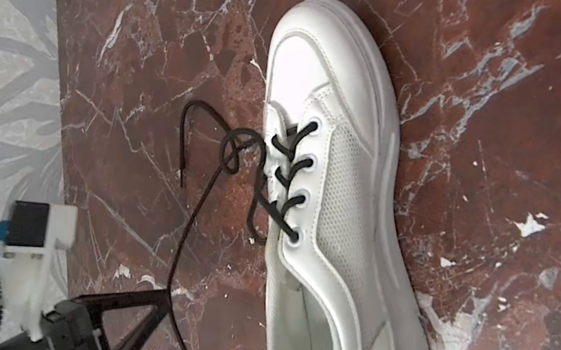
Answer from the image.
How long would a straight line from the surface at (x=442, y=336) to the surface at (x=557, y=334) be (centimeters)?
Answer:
6.1 cm
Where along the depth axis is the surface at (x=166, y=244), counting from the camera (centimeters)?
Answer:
50.5 cm
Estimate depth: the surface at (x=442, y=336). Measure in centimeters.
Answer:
27.3 cm
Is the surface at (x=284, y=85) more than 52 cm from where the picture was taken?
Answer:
no
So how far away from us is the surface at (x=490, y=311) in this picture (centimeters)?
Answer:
25.1 cm
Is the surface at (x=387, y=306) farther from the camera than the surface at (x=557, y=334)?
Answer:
yes
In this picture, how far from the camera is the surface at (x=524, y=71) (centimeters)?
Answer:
22.6 cm
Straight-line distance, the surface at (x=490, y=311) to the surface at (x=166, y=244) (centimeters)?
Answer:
34.4 cm
